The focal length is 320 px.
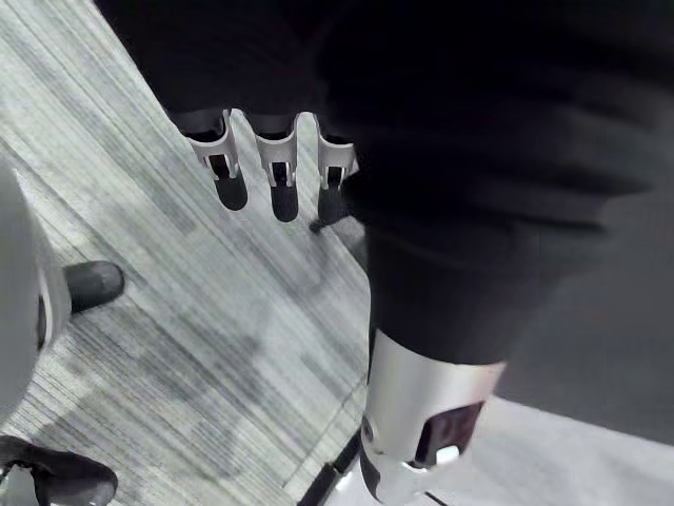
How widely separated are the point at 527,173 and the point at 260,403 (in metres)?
0.672

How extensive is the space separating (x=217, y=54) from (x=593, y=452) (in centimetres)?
59.8

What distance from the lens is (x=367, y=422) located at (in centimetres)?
8.6

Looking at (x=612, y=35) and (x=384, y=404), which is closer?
(x=612, y=35)

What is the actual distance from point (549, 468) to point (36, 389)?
0.753 metres

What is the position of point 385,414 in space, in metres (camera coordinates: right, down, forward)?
(0.010, 0.036, 0.075)

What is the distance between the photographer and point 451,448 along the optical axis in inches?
3.23

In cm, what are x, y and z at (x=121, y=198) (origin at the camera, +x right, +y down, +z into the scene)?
(-37.4, -10.8, 52.8)

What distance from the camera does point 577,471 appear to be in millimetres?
425

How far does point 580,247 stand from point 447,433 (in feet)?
0.169

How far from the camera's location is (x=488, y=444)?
0.529 meters

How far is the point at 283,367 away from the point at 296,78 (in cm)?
65.2

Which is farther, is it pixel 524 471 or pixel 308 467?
pixel 308 467

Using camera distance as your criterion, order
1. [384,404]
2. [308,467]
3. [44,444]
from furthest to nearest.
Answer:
[308,467] > [44,444] > [384,404]

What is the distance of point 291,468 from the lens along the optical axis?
65.1 centimetres

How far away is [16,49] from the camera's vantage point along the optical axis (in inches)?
18.28

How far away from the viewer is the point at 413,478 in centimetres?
8.6

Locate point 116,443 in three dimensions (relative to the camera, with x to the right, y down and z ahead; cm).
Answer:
(-36.6, 28.7, 50.4)

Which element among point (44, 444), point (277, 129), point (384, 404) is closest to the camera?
point (384, 404)

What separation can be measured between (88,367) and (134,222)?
0.238m

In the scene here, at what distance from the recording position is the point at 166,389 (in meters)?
0.544

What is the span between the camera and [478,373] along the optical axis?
0.229 ft

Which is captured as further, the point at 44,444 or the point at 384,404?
the point at 44,444
